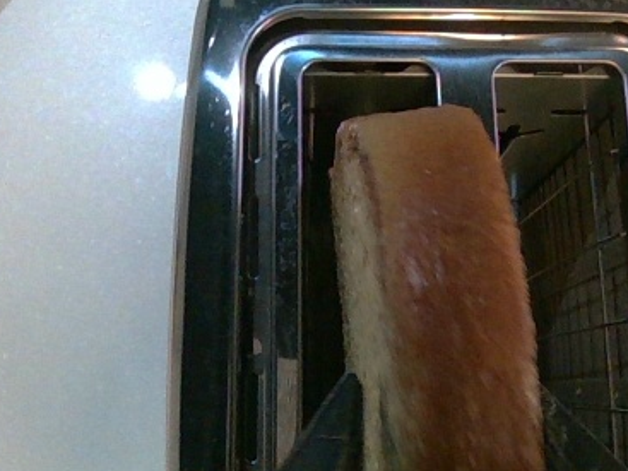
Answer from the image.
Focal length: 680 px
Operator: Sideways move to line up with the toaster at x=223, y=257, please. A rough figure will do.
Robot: Roughly 2 inches left for the toaster at x=223, y=257.
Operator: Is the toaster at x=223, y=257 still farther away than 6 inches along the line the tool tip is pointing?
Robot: Nope
